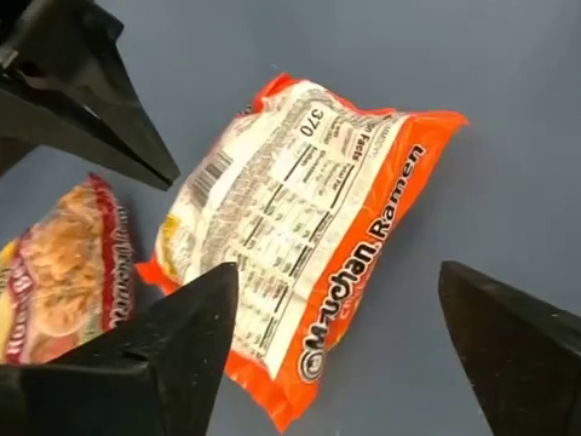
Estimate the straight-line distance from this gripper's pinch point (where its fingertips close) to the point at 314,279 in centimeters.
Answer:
4.1

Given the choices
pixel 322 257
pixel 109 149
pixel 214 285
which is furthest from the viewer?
pixel 109 149

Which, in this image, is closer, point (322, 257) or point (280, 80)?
point (322, 257)

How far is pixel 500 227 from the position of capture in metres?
0.159

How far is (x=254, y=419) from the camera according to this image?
18.7cm

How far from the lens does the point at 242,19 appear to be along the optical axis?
0.266 meters

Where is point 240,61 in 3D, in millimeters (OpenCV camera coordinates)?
(-32, -102, 257)

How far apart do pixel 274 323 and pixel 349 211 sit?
0.052 m

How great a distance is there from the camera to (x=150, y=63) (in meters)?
0.301

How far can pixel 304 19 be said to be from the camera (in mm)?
241

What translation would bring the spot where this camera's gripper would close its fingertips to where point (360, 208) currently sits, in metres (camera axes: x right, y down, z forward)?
(0.010, -0.021, 0.038)

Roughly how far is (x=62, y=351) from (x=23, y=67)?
13.2 cm

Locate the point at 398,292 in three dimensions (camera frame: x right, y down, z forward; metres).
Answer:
(0.048, 0.033, 0.171)

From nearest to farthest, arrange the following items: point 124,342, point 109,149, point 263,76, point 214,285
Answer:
point 124,342 → point 214,285 → point 109,149 → point 263,76

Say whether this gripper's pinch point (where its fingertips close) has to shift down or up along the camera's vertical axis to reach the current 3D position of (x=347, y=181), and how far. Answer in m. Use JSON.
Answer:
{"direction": "up", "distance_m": 0.032}

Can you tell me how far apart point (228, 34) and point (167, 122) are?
2.88 inches

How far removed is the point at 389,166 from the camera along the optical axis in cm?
14.6

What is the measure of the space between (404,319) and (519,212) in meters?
0.065

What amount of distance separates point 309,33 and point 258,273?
15.6 cm

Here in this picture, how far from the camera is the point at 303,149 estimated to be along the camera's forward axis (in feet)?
0.539

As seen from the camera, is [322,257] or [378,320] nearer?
[322,257]

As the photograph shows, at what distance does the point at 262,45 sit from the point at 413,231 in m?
0.157

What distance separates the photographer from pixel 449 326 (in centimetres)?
9.9

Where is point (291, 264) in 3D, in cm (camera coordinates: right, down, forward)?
(0.1, 1.8, 15.3)

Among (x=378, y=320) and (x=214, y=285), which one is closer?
(x=214, y=285)

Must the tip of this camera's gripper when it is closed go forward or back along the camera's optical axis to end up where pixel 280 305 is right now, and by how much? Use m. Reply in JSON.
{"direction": "forward", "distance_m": 0.044}

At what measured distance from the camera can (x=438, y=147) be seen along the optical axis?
151 mm
